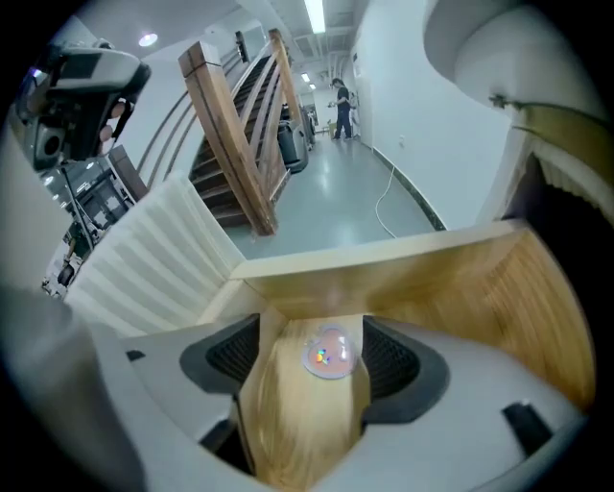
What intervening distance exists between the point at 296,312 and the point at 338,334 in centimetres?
5.0

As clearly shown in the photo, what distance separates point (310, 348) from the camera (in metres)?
0.136

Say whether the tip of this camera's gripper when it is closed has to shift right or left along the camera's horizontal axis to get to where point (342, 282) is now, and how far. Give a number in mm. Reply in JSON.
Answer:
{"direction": "right", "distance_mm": 29}

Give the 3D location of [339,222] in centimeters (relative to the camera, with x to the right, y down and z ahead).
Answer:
(21.6, -18.4, 112.0)

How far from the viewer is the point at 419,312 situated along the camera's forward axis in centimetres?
12.9

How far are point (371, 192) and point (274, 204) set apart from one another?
100.7cm

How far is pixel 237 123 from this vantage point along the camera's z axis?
0.630 m

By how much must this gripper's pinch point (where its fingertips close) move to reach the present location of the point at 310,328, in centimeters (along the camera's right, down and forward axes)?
(0.5, 4.0, 4.5)

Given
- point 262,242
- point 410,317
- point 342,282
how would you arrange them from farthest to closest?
1. point 262,242
2. point 410,317
3. point 342,282

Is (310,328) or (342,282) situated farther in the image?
(310,328)

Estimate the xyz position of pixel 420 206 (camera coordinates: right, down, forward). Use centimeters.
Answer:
(89.8, -32.8, 100.7)

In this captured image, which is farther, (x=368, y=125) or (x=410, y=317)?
(x=368, y=125)

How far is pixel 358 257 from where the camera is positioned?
86mm

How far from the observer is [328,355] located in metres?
0.127

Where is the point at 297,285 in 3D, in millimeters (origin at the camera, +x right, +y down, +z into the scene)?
(-10, 29, 101)

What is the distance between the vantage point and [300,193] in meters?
1.590

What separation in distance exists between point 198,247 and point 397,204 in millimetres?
1365

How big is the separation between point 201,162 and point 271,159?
115.7 centimetres

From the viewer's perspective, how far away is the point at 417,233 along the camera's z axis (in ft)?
2.830

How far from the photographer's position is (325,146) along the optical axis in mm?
3072

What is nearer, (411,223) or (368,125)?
(411,223)

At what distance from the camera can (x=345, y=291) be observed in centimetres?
10.9

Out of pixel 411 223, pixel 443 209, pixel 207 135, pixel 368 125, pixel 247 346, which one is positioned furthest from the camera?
pixel 368 125

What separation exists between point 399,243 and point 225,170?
39.37 inches

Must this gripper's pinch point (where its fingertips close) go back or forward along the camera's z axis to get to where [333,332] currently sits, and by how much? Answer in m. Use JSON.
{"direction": "forward", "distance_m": 0.035}

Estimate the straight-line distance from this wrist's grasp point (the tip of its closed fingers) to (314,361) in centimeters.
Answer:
6.9

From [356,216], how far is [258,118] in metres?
1.220
